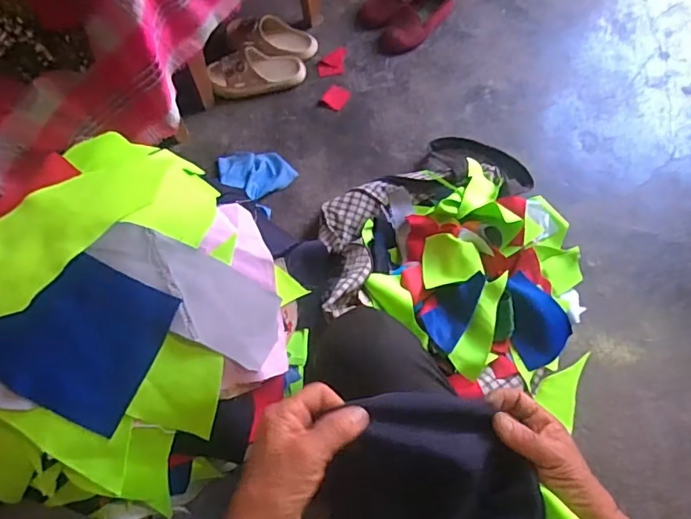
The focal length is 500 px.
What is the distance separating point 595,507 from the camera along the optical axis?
375 mm

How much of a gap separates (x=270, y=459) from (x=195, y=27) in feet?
2.380

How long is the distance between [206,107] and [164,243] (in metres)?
0.723

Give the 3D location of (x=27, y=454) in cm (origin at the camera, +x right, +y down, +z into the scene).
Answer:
(-25.0, 15.3, 39.5)

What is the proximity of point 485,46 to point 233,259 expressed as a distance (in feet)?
3.241

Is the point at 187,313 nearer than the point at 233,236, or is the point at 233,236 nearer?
the point at 187,313

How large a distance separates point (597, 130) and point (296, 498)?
1.058 meters

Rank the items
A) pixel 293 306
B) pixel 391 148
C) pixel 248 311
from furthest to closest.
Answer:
pixel 391 148, pixel 293 306, pixel 248 311

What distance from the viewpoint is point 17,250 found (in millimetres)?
436

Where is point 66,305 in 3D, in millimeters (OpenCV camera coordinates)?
(-228, 37, 411)

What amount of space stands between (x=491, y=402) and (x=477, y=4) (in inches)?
44.54

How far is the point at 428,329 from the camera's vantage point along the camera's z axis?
2.616 feet

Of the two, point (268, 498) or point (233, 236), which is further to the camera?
point (233, 236)

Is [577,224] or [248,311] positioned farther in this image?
[577,224]

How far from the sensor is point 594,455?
82.2cm

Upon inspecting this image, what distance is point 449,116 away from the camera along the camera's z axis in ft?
3.614

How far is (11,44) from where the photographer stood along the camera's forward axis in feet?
2.134

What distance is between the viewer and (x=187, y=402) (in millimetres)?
422

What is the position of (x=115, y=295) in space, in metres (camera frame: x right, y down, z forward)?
(-0.190, 0.030, 0.416)

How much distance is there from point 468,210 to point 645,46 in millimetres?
702

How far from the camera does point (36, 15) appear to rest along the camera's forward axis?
66.9 cm

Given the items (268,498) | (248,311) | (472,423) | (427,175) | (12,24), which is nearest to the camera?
(268,498)

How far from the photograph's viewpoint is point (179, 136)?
1.028m
